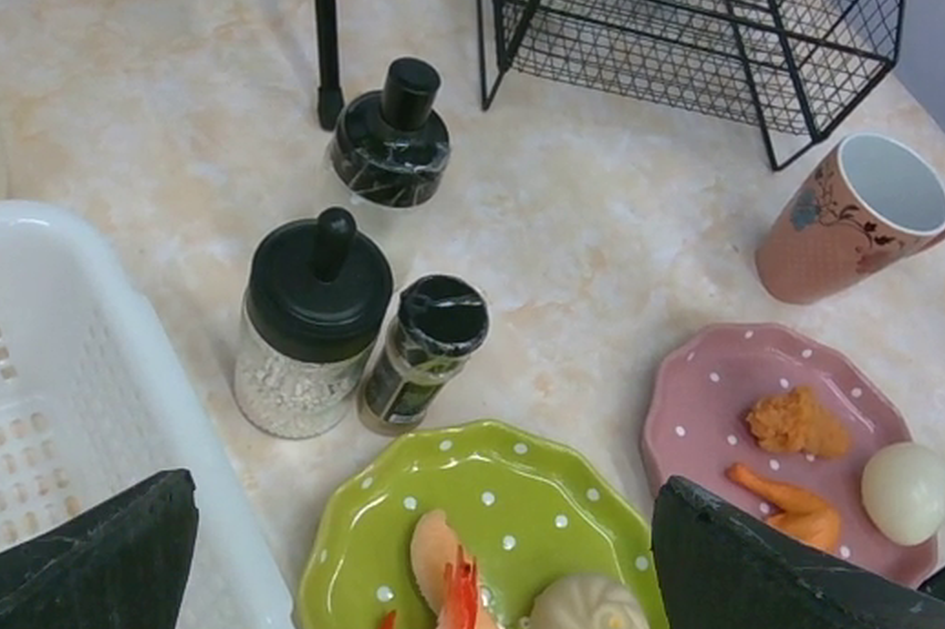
To get rid of the mug @ (867, 216) with a single half-width crop, which side should I cut away, right or left?
right
To push the mug @ (867, 216) off the farther of the photo's left and right edges, which side of it do I poke, left or right?
right
